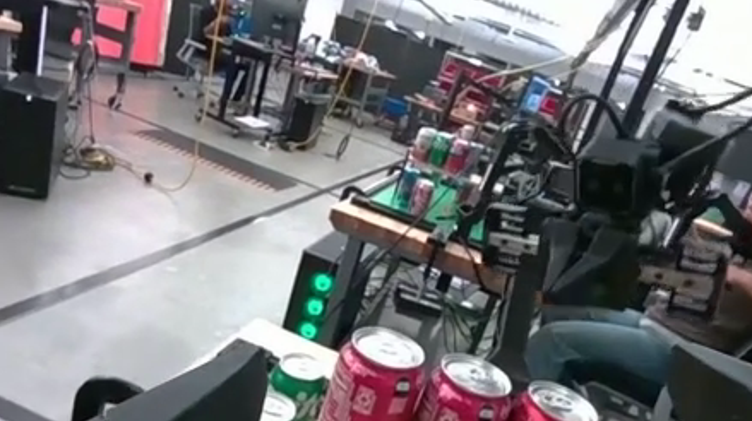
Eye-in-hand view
[request] For alignment with the red can located at [374, 391], what lateral step should the arm take?
Options: right: 4.4 cm | left: 4.4 cm
[reply] left: 4.4 cm
[request] Going 30 cm along the direction the fingers point: short of the red can located at [374, 391] still?
Options: No | Yes
[reply] No
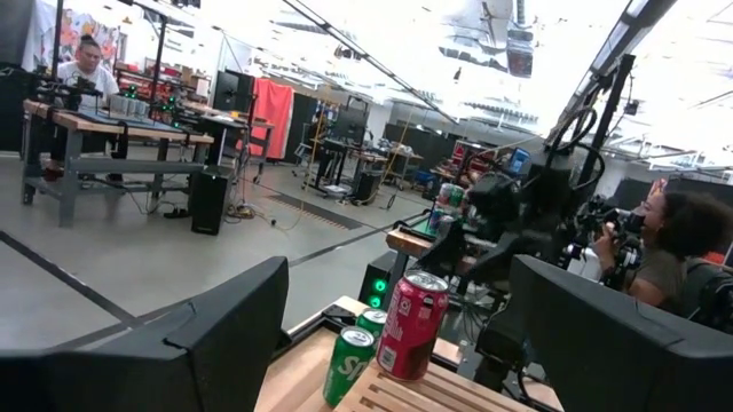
[request] For alignment with the red can, what lateral step should the arm take?
Options: right: 4.6 cm | left: 4.6 cm
[reply] right: 4.6 cm
[request] Going 64 cm along the direction the fingers point: short of the red can still?
Options: No | Yes
[reply] No
